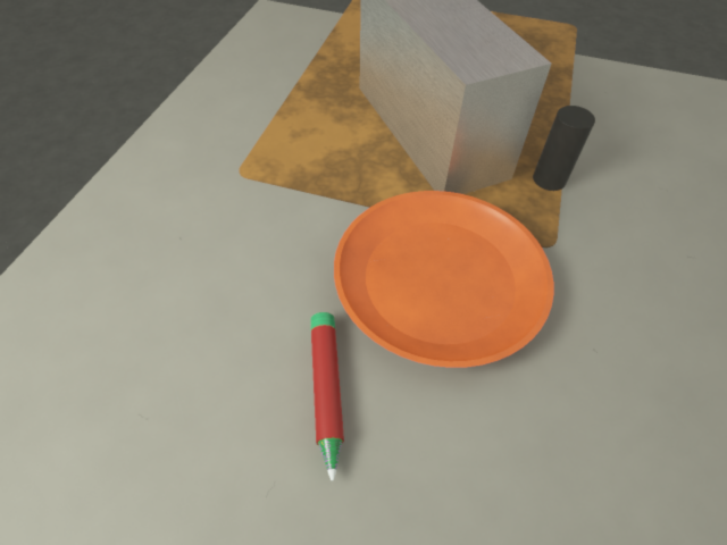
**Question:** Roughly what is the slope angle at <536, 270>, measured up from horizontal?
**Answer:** 37 degrees

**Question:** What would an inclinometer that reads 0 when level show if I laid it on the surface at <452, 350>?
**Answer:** 30 degrees

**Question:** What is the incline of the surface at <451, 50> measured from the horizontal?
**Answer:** 0 degrees

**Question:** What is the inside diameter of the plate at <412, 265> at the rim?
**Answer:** 17 cm

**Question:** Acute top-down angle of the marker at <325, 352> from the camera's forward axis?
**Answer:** 7 degrees

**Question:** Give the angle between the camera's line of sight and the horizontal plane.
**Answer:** 53 degrees

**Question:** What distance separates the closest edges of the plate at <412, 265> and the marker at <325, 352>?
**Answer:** 1 cm

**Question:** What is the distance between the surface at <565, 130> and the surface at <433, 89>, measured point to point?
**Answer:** 12 cm

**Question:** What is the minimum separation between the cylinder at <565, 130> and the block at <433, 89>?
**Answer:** 2 cm

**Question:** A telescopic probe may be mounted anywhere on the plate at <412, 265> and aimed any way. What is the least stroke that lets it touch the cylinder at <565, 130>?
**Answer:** 7 cm

